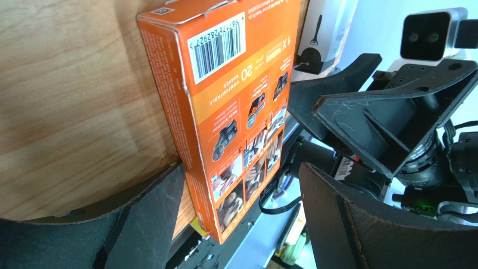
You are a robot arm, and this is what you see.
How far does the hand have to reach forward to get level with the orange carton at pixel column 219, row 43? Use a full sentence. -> Moving straight along its axis, the tool tip reaches the level of the orange carton at pixel column 219, row 43 after 0.5 inches.
